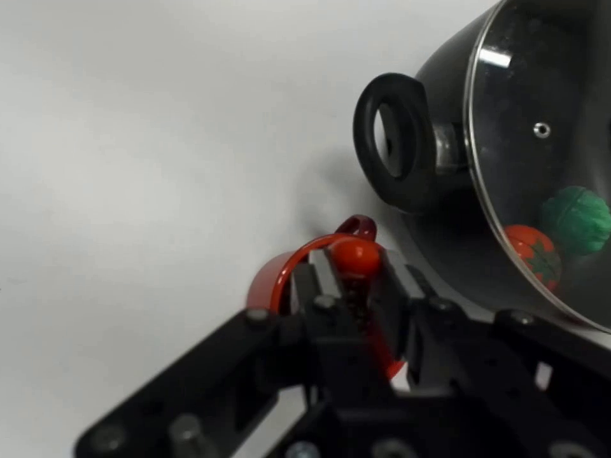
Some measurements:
I want the one farther from the camera, the spot at 210,343 or the spot at 36,320.
Answer: The spot at 36,320
I want the one farther from the camera, the spot at 449,194 or the spot at 285,213.
Answer: The spot at 285,213
I want the one farther from the camera, the spot at 336,95 or the spot at 389,278.
Answer: The spot at 336,95
The spot at 326,180 is how far from the camera? Use metres.
Answer: 0.367 meters
